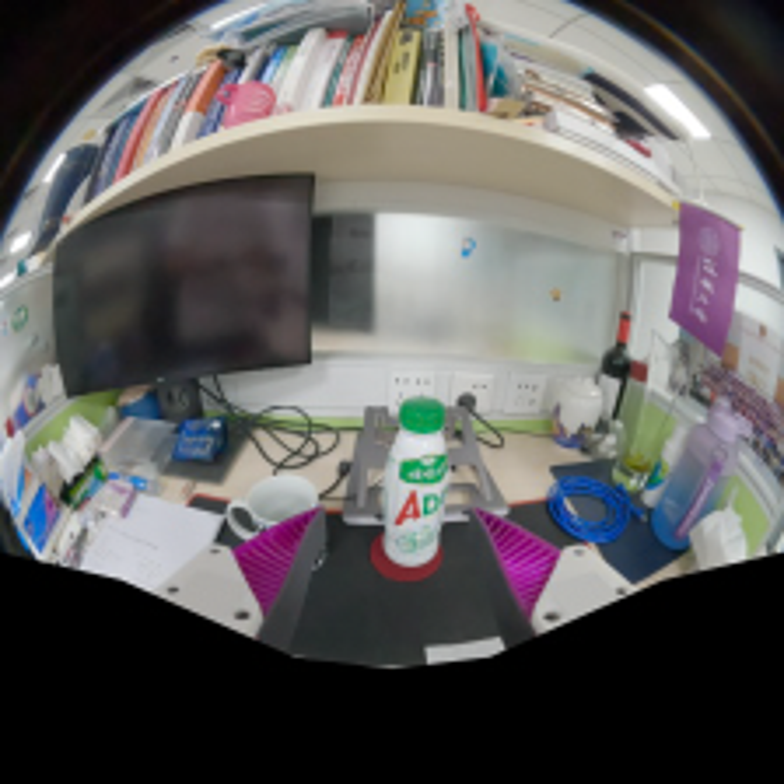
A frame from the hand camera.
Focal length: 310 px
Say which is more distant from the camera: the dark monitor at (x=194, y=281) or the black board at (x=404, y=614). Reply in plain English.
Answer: The dark monitor is the farther one.
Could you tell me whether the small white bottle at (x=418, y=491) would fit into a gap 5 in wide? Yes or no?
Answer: Yes
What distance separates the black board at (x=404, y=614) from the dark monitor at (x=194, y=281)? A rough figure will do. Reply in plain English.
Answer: I'd say 21 in.
